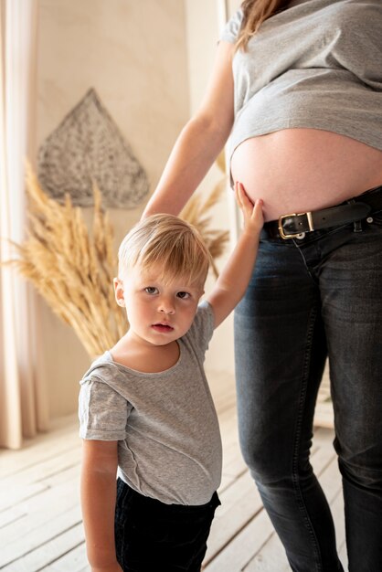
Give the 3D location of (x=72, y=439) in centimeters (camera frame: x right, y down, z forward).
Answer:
(-51, 67, 246)

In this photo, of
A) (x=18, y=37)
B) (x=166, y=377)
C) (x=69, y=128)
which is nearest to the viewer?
(x=166, y=377)

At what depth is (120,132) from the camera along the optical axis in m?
3.05

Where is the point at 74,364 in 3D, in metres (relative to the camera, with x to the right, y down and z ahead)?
(-0.58, 0.39, 2.82)

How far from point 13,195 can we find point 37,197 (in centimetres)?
16

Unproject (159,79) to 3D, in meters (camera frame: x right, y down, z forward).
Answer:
(-0.19, -1.22, 3.35)

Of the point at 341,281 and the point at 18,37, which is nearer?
the point at 341,281

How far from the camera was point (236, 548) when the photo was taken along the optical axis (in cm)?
158

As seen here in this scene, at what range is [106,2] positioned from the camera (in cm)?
300

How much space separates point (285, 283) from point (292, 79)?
37 cm

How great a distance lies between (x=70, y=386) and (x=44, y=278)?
73 centimetres

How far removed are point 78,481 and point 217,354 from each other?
1.67m

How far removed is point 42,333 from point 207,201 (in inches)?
39.2

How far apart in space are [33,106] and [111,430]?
187 centimetres

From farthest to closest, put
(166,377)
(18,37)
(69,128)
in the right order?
(69,128), (18,37), (166,377)

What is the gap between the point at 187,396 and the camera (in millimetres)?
970

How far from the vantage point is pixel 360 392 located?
0.99 m

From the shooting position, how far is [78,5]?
2801 millimetres

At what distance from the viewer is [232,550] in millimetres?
1576

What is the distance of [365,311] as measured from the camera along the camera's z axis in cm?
97

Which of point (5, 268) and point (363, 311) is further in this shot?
point (5, 268)

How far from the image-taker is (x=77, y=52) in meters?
2.81

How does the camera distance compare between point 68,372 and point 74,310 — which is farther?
point 68,372
